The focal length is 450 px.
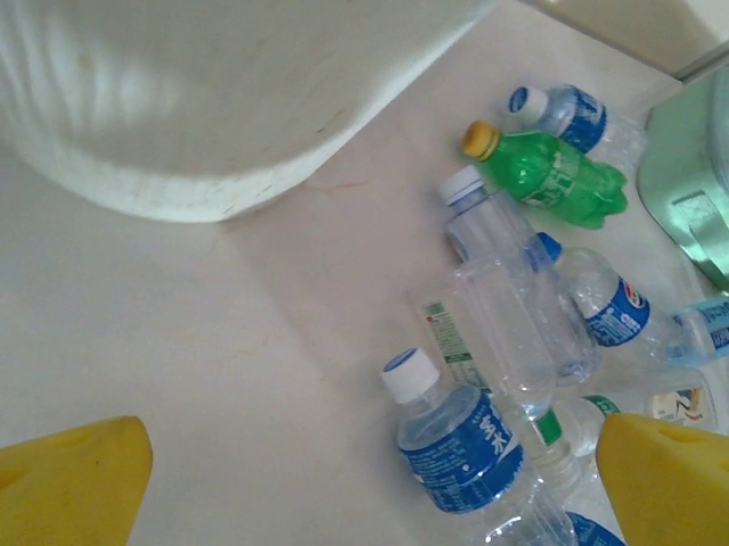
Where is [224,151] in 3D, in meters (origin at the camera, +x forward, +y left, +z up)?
(0.178, 0.056, 0.048)

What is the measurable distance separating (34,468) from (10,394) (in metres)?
0.172

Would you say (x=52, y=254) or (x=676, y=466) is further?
(x=52, y=254)

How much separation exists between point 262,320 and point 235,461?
79 millimetres

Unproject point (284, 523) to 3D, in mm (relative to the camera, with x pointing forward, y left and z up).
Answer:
(243, 44, -137)

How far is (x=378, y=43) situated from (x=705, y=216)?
0.541 metres

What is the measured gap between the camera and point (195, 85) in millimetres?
136

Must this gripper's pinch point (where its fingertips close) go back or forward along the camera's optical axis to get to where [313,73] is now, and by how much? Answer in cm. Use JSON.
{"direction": "forward", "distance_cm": 4.3}

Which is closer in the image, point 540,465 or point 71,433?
point 71,433

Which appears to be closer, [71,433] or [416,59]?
[71,433]

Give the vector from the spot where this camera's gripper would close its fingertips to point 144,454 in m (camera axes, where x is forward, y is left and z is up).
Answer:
(0.000, 0.048, -0.004)

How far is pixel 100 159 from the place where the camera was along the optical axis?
189 mm

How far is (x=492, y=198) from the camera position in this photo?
1.079 feet

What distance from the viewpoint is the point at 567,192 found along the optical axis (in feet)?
1.262

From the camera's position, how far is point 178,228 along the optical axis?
0.850ft

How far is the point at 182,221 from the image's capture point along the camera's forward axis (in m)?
0.253

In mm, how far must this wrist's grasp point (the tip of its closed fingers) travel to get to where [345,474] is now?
194

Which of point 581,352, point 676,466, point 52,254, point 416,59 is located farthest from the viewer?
point 581,352

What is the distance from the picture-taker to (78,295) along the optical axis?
225 mm

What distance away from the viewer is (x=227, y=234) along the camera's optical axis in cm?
27.3

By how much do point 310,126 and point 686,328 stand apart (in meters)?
0.425

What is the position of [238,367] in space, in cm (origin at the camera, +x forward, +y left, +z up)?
(25.4, 7.2, -5.4)

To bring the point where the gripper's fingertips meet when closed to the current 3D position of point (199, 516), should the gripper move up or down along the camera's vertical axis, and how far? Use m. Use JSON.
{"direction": "down", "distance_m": 0.089}

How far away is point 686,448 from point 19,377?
251 millimetres

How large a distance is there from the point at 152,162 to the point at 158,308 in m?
0.090

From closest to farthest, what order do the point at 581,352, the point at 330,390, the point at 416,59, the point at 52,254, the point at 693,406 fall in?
the point at 416,59
the point at 52,254
the point at 330,390
the point at 581,352
the point at 693,406

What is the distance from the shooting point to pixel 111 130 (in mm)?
165
